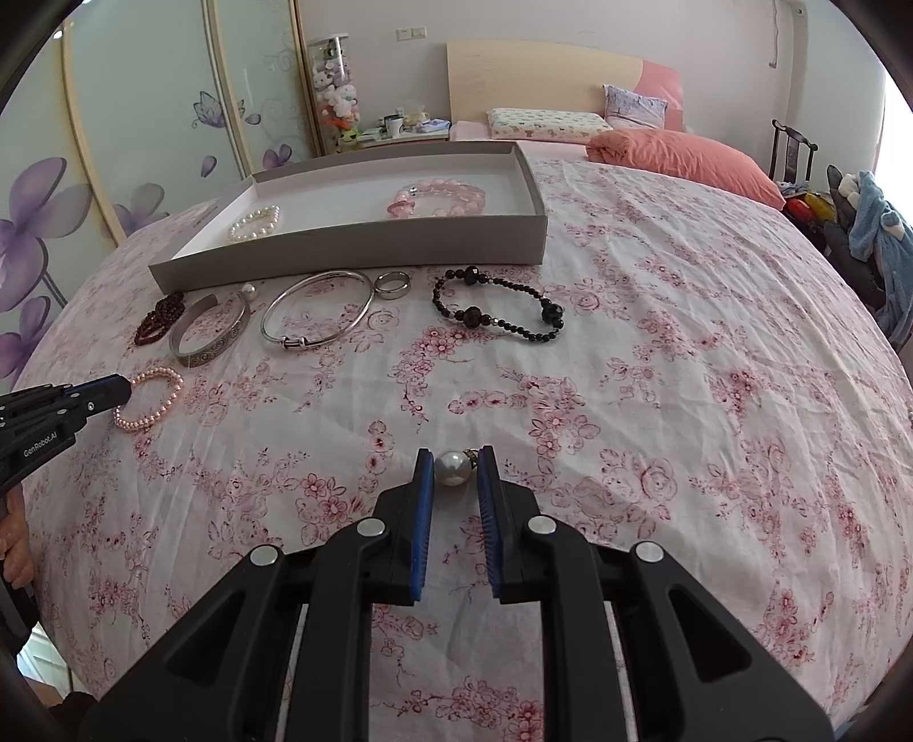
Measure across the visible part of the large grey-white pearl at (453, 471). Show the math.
Real size ≈ 1.3 cm
Opposite edges: (453, 451), (453, 486)
Size in the image = 486 − 451 = 35 px
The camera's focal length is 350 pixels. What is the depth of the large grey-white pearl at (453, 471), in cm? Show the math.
Distance = focal length × real size ÷ size in the image = 350 × 1.3 ÷ 35 = 13.0 cm
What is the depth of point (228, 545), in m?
0.107
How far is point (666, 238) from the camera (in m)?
0.237
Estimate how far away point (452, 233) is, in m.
0.194
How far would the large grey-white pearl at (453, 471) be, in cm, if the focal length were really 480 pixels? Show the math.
Distance = focal length × real size ÷ size in the image = 480 × 1.3 ÷ 35 = 17.8 cm
